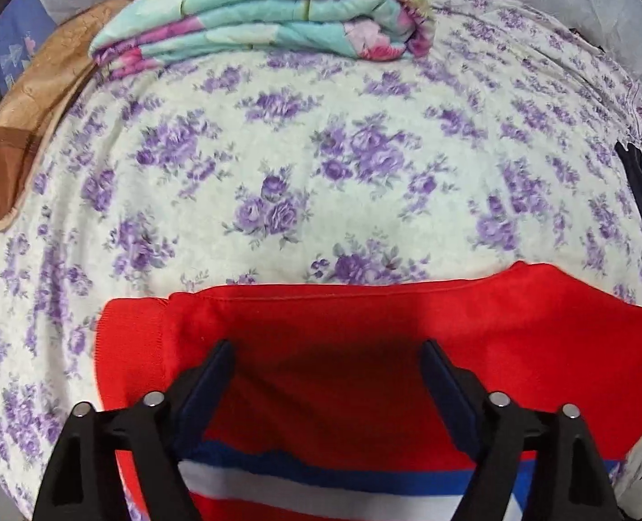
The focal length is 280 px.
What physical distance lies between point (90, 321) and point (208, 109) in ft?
0.631

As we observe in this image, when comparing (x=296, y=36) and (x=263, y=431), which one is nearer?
(x=263, y=431)

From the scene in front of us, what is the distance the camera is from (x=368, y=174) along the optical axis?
7.09 inches

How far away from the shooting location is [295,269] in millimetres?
157

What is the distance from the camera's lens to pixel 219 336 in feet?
0.378

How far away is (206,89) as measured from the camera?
0.703 feet

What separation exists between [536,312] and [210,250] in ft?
0.650

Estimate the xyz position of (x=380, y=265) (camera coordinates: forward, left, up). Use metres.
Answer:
(0.157, -0.034, -0.003)

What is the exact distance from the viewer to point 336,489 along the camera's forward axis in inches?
4.16

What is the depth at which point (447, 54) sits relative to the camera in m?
0.278

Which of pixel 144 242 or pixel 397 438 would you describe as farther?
pixel 144 242

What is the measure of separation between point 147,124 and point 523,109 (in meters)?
0.430

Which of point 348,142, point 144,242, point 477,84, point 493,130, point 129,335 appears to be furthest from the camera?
point 477,84

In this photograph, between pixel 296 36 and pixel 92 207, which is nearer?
pixel 92 207

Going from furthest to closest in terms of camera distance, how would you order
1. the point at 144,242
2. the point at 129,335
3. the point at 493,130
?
the point at 493,130 → the point at 144,242 → the point at 129,335

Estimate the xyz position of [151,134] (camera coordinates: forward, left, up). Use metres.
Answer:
(0.191, 0.147, 0.111)

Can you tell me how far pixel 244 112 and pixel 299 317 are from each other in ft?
0.581

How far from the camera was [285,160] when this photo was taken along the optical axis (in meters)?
0.184

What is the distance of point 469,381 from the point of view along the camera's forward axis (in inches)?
3.12

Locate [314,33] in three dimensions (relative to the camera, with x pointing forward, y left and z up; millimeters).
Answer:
(222, 8, 242)

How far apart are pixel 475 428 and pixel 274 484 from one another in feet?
0.343

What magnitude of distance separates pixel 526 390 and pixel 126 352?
207 mm

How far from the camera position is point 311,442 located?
11.1cm
